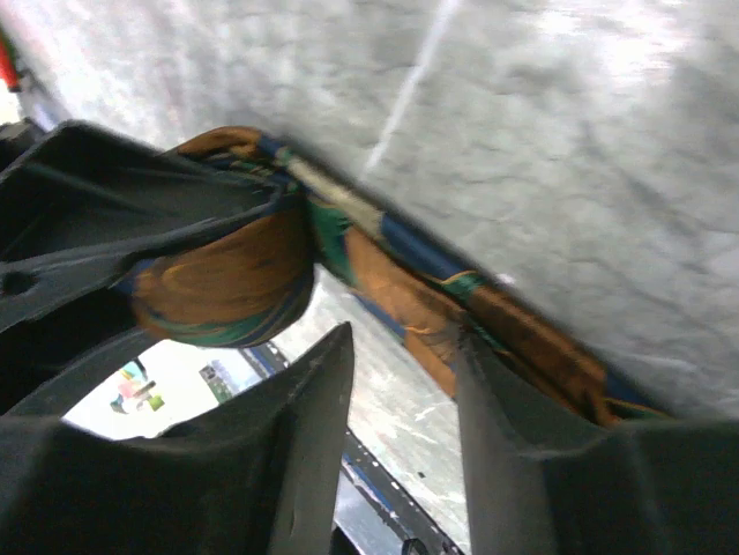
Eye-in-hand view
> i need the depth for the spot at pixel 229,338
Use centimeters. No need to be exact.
It's about 19 cm away.
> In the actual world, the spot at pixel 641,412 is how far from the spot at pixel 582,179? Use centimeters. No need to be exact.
It's about 6 cm.
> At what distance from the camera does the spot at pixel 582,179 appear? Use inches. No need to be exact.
The camera is 4 in from the spot at pixel 582,179.
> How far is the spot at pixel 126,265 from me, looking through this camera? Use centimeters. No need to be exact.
It's roughly 16 cm from the lens.
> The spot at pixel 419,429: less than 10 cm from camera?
No
